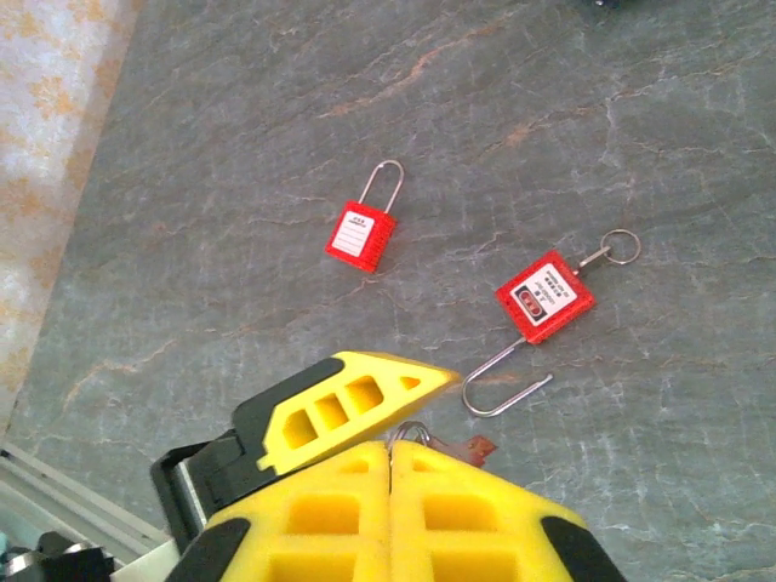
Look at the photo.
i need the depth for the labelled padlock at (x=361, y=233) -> 35.2 cm
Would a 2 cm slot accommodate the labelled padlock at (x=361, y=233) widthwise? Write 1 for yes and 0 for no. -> 0
